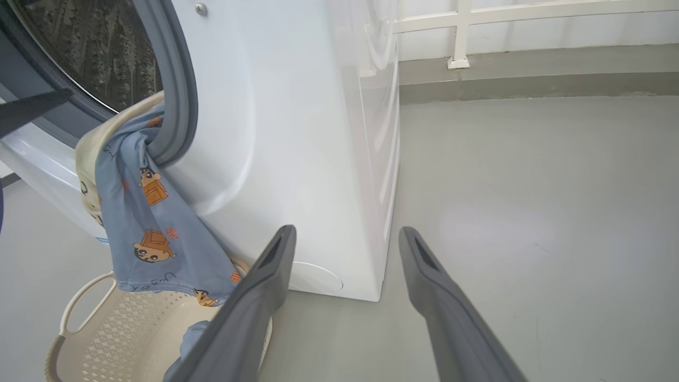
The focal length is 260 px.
Judging by eye, the spot at [246, 209] is 0.319 meters from the camera.
The distance from the spot at [528, 141] to the spot at [246, 209] is 0.721 meters.
In this photo, of the spot at [250, 209] and the spot at [327, 139], the one closer to the camera is the spot at [327, 139].
Seen from the camera, the spot at [415, 366] lies at a depth of 0.366 meters.
The vector from the spot at [162, 310] to the spot at [602, 41] has a length of 1.520 meters.
